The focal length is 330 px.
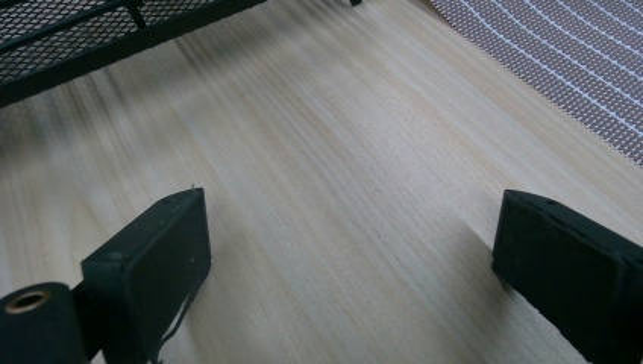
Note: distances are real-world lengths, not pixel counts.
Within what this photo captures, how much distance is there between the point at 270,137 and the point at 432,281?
76 mm

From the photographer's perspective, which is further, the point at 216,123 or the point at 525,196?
the point at 216,123

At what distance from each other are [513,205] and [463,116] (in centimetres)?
6.0

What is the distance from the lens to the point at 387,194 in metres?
0.11

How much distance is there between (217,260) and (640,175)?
144mm

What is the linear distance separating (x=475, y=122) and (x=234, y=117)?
93 millimetres

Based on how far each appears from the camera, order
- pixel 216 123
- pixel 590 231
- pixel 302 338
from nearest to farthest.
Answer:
pixel 590 231 → pixel 302 338 → pixel 216 123

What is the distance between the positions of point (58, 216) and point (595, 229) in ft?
0.50

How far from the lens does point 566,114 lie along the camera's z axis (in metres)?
0.12

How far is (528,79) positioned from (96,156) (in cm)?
17.3

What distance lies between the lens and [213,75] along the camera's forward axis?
0.465 ft

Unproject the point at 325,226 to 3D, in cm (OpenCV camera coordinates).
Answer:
(0.1, 1.5, 10.9)

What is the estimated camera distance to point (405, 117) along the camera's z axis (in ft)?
0.42

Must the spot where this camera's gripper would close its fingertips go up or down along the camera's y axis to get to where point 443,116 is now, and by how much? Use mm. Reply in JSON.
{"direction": "up", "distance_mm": 32}

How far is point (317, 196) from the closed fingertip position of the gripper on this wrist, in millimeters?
10

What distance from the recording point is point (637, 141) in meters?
0.12

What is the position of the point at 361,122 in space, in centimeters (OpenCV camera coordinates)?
(1.6, -2.3, 12.8)

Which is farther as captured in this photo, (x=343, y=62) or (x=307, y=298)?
(x=343, y=62)

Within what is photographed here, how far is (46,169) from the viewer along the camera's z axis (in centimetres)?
12.4

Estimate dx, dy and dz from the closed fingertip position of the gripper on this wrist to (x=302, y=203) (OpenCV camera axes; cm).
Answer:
(-1.5, 0.1, 0.0)

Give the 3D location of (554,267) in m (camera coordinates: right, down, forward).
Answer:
(0.047, 0.017, 0.065)

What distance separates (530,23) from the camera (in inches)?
5.65

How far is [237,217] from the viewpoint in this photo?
4.39 inches

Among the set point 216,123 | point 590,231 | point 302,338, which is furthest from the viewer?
point 216,123

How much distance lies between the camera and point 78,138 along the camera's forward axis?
0.426 feet

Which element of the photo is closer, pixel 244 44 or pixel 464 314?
pixel 464 314

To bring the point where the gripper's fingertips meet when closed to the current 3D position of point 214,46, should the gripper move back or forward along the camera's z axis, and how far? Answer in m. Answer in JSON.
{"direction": "forward", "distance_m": 0.037}
